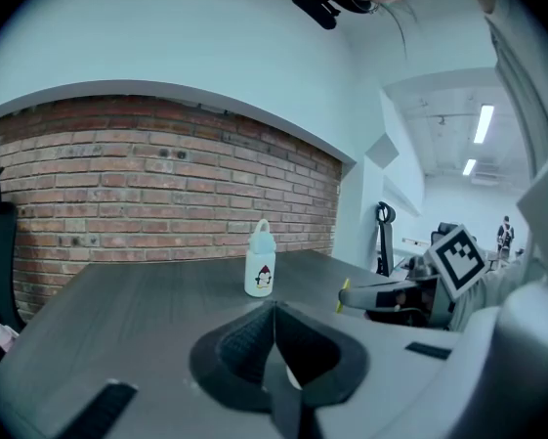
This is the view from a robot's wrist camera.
How much distance separates the camera from the point at (387, 196), in centimetres?

178.5 centimetres, roughly.

How far is the bare brick wall at (158, 165) located from the point at (406, 209), in centimetres?

Somewhere around 375.9 centimetres.

If I drew a straight line from the point at (291, 144) to the point at (387, 196), how long would it be, in centimetres?

Close to 179.3 centimetres.

Where along the depth axis is the point at (207, 170), counting from the camera, in centimetres?

58.5 centimetres or so.

